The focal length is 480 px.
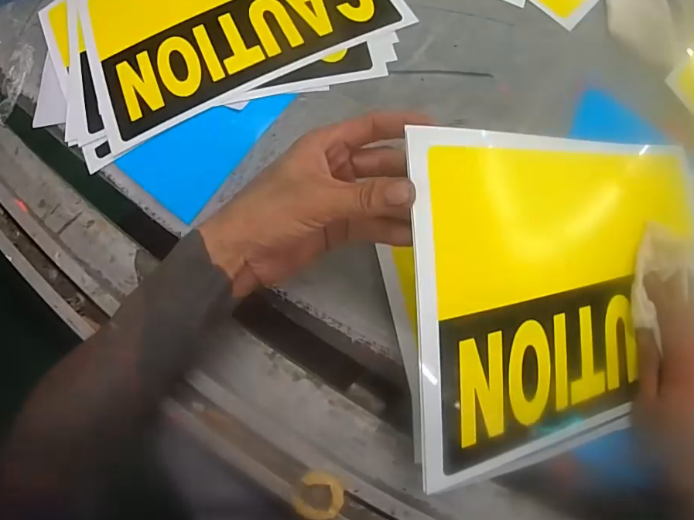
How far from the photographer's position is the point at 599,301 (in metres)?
0.361

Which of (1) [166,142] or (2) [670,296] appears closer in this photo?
(2) [670,296]

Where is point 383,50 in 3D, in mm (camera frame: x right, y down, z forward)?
(37, -213, 452)

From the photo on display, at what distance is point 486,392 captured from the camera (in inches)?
12.59

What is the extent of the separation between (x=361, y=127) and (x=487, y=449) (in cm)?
25.1

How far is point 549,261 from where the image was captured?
13.30 inches

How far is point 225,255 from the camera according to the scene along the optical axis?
305mm

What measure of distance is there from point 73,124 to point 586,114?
545mm

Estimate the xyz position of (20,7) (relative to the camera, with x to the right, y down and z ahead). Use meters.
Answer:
(-0.468, -0.342, 0.484)

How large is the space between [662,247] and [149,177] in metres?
0.499

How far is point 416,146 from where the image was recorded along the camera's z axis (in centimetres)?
28.8

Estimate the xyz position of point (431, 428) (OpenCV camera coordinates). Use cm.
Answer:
(5.5, 11.3, 30.0)

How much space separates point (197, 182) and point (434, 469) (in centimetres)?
32.3

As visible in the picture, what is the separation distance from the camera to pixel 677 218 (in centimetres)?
38.7

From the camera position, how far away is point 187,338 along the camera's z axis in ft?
1.068

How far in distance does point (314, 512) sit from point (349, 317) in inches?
6.50

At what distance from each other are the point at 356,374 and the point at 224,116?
0.920 ft

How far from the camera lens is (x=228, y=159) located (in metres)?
0.434

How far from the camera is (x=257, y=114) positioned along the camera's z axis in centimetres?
44.3
